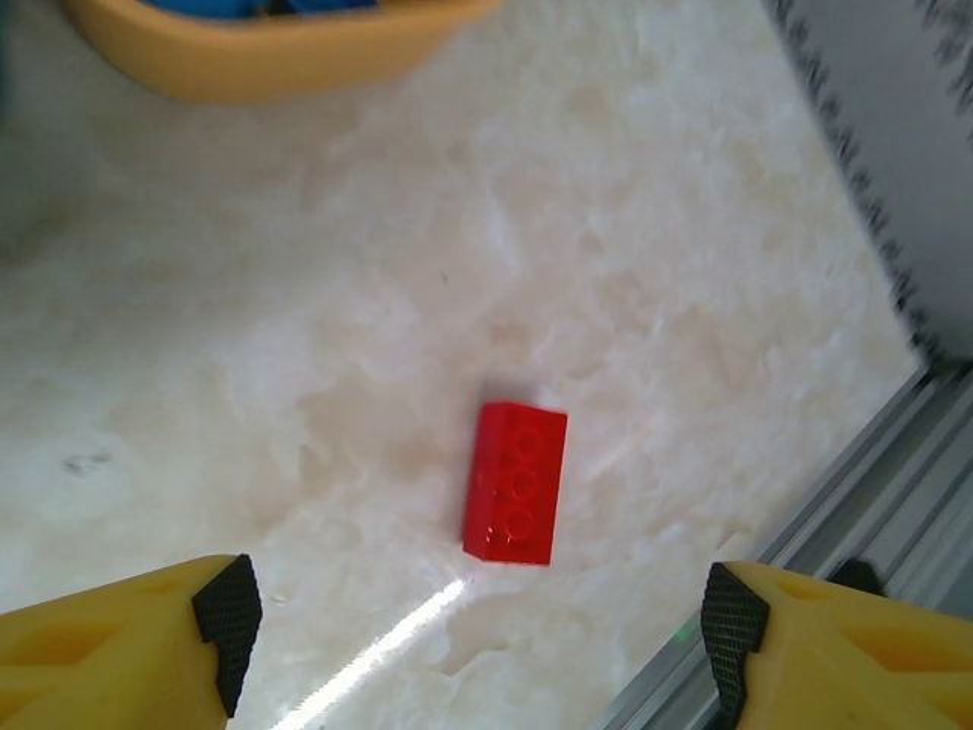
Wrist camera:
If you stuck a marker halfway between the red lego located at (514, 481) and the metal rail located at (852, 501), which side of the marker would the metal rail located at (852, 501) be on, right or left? Right.
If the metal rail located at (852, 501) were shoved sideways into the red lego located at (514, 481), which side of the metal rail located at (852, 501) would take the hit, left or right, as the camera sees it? Left.
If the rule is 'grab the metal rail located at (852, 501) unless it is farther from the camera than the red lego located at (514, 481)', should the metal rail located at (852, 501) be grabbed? No.
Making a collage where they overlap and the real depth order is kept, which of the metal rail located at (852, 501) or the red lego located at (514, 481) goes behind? The metal rail.
